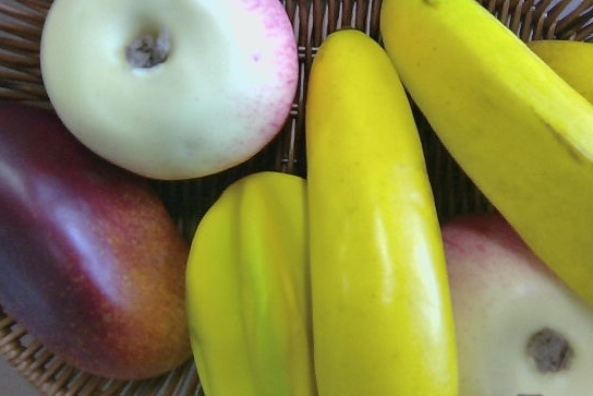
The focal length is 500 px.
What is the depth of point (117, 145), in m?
0.151
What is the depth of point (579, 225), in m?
0.137
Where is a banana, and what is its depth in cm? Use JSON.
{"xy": [573, 183], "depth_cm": 13.6}
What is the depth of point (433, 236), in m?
0.145
